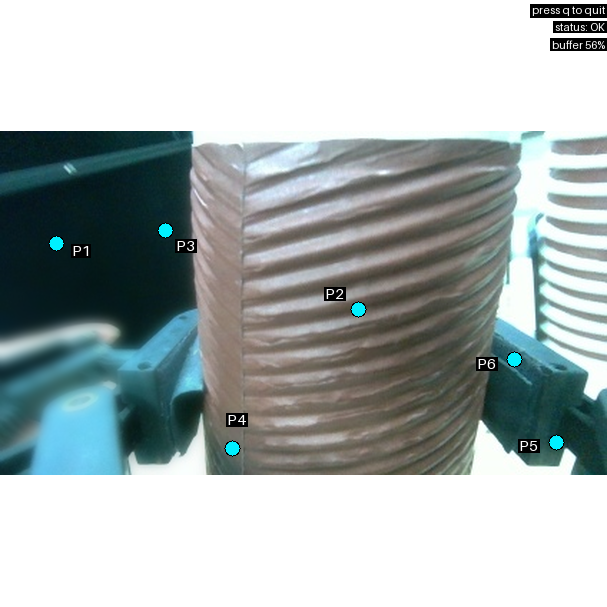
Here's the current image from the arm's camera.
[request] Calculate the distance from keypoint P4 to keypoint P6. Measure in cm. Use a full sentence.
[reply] The 3D distance between keypoint P4 and keypoint P6 comes to 6.4 cm.
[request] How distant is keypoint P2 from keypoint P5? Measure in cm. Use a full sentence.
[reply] Taking depth into account, keypoint P5 and keypoint P2 are 5.6 cm apart.
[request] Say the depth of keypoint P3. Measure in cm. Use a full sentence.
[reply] Measured from the camera, keypoint P3 is 117.2 cm away.
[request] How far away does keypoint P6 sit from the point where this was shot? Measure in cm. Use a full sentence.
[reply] Keypoint P6 sits 7.0 cm from the camera.
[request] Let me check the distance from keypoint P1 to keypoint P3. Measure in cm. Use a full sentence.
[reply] The vector from keypoint P1 to keypoint P3 has a length of 33.6 cm.
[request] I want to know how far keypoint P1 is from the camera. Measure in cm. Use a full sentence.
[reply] The camera sees keypoint P1 at a depth of 98.3 cm.
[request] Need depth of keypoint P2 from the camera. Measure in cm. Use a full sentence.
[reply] Measured from the camera, keypoint P2 is 4.9 cm away.
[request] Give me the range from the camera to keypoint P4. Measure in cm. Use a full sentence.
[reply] As far as I can tell, keypoint P4 is 6.1 cm from the camera.
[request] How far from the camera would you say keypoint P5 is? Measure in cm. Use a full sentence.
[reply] The camera is separated from keypoint P5 by 6.6 cm.
